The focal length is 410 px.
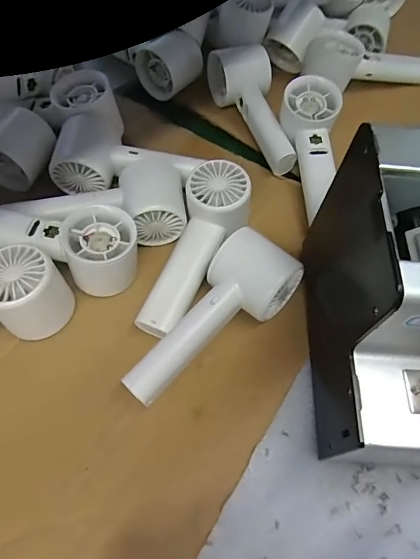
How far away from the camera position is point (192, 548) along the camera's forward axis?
25.1 cm

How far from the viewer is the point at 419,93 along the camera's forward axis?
2.187ft

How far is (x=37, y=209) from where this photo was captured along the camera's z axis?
340mm

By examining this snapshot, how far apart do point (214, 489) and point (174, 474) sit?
2.8 centimetres

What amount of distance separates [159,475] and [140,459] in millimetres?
17

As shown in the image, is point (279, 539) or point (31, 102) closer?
point (279, 539)

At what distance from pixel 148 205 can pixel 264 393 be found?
0.177 m

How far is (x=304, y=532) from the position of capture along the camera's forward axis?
264 millimetres

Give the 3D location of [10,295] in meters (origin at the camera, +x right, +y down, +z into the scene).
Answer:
(-0.140, 0.012, 0.288)

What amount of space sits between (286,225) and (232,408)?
187 mm

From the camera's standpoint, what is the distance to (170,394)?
0.303 meters

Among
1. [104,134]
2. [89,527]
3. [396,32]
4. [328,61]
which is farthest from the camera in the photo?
[396,32]

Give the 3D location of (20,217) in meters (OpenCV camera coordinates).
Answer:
(-0.156, -0.051, 0.336)

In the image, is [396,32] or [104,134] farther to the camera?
[396,32]

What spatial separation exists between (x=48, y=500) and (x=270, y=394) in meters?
0.168

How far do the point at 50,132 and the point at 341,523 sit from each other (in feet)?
1.309

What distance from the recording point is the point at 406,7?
666 mm

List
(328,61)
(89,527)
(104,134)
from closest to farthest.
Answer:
(89,527) < (104,134) < (328,61)

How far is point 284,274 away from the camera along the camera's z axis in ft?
1.004

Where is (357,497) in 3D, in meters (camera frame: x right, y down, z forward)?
(0.099, 0.147, 0.276)

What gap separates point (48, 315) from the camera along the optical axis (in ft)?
1.037

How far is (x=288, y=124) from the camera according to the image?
419 mm

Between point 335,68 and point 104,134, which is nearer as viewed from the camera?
point 104,134
